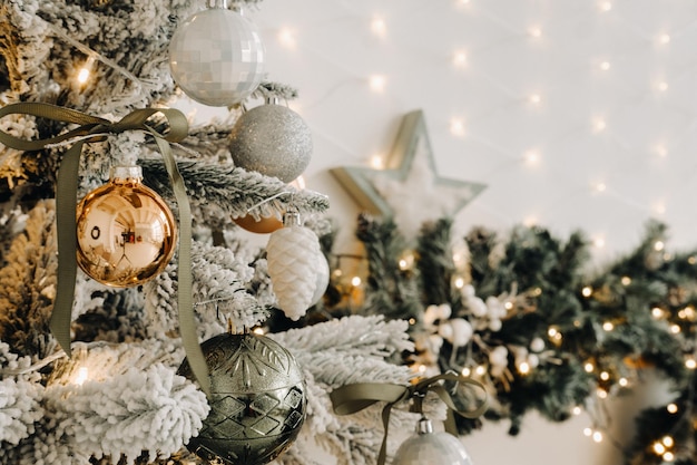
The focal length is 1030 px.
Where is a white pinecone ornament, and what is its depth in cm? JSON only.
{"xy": [294, 267], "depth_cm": 69.5}
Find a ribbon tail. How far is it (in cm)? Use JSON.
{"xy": [186, 273], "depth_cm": 60.3}
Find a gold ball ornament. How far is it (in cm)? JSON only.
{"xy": [124, 231], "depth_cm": 62.2}
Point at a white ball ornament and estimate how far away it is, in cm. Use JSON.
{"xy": [217, 57], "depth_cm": 66.2}
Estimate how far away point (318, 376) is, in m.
0.766
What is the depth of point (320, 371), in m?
0.765
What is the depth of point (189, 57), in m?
0.661
